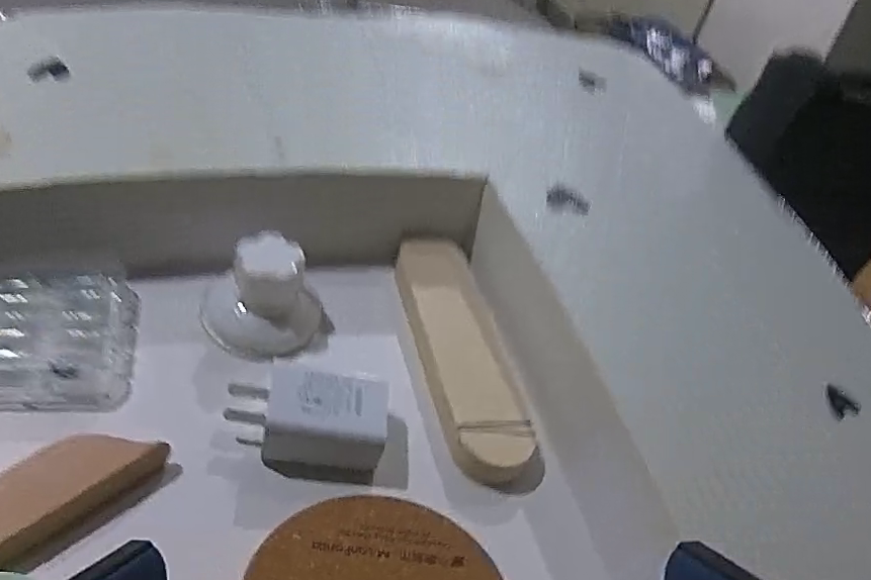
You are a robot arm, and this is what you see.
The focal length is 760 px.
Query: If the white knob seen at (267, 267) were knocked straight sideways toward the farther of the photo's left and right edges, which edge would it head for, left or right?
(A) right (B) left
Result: A
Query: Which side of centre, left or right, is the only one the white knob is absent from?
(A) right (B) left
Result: A
